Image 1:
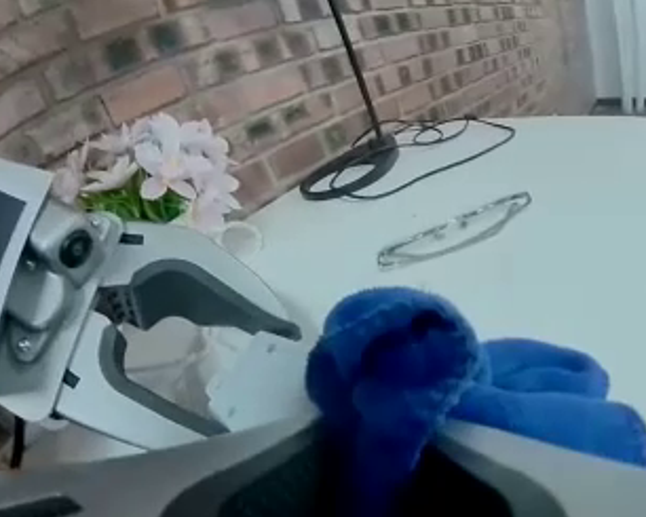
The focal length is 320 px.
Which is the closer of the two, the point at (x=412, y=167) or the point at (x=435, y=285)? The point at (x=435, y=285)
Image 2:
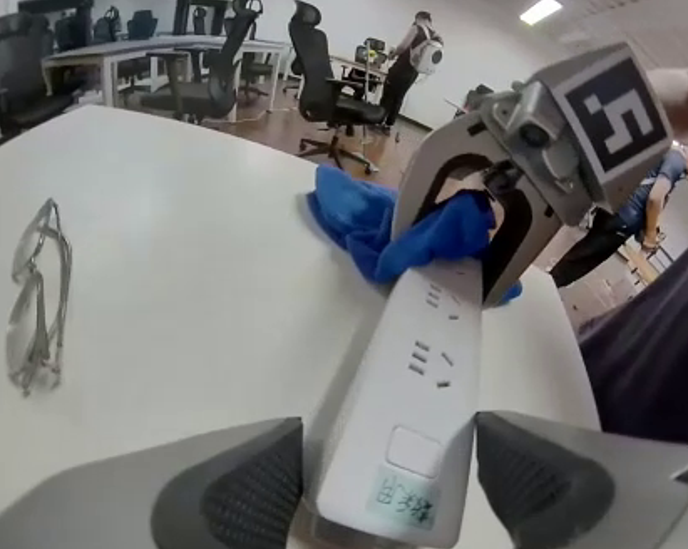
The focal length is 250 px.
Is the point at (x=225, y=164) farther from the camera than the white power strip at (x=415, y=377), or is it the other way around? The point at (x=225, y=164)
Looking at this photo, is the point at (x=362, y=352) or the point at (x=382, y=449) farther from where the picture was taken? The point at (x=362, y=352)
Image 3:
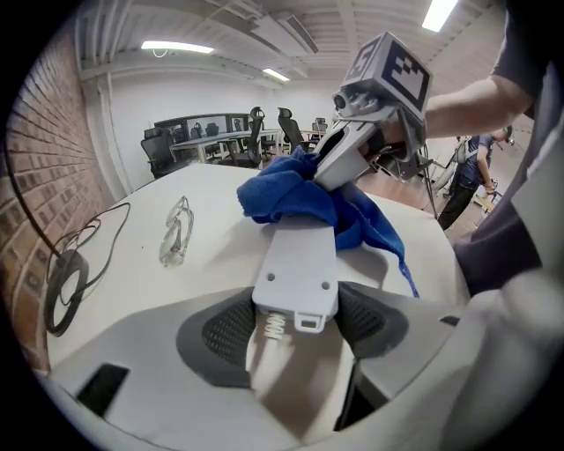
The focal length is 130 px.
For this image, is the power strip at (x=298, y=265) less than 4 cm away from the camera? Nope
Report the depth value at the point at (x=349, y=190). About 15.3 cm
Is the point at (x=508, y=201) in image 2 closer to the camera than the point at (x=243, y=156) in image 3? Yep
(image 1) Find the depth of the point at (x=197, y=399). About 21.7 cm
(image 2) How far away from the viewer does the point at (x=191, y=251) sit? About 15.7 cm
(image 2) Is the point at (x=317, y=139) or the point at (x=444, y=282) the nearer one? The point at (x=444, y=282)
